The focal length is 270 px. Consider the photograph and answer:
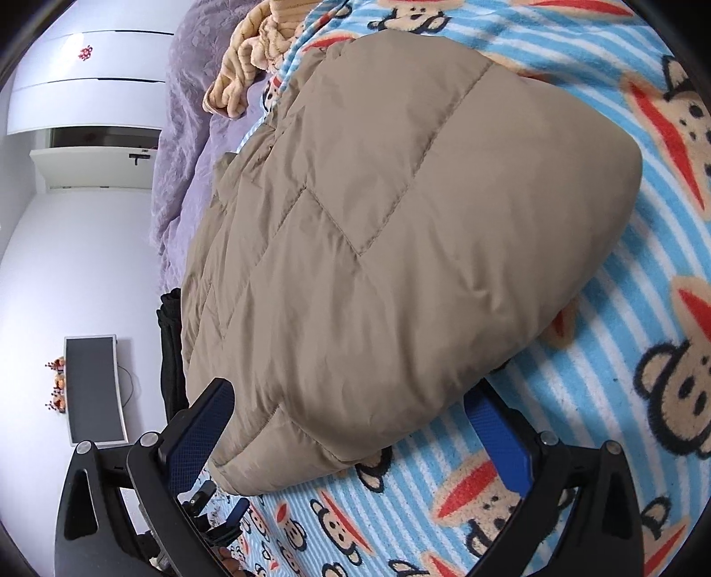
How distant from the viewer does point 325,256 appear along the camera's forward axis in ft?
0.343

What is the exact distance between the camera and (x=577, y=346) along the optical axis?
0.085 meters

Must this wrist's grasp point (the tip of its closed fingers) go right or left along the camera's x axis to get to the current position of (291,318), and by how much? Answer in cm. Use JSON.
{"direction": "left", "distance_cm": 2.5}

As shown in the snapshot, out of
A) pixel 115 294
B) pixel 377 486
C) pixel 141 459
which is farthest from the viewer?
pixel 115 294

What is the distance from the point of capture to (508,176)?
2.17 inches

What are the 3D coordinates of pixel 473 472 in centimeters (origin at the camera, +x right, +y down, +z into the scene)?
(6.8, 9.3, 11.7)

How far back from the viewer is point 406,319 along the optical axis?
0.261 feet

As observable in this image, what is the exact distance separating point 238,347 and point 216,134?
0.587 metres

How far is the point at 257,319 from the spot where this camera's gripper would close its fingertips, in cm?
5.5

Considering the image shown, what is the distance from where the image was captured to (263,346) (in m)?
0.128

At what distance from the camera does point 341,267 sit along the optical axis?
0.099m

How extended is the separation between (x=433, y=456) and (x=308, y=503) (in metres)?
0.180

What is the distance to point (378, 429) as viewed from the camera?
0.097 m

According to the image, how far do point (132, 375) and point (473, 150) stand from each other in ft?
6.755

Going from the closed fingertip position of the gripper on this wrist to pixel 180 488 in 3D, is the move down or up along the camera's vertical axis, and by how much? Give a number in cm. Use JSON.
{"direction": "down", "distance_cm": 2.3}

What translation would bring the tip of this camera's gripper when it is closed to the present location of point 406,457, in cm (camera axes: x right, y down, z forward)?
(3.5, 6.0, 2.0)

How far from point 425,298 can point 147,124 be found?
7.794 feet

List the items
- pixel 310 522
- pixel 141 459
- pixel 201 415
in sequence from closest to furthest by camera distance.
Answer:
1. pixel 141 459
2. pixel 201 415
3. pixel 310 522

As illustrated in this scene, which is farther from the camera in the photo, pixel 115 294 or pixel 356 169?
pixel 115 294

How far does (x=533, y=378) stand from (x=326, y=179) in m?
0.128

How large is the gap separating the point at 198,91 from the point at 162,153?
0.335 m

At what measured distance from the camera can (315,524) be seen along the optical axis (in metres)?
0.221

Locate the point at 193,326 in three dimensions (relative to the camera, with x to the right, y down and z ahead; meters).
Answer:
(-0.159, 0.025, 0.248)

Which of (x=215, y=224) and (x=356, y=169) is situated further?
(x=215, y=224)

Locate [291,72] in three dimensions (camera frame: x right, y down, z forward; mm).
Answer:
(-62, -254, 215)

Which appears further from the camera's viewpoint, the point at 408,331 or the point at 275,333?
the point at 275,333

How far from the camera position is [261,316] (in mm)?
131
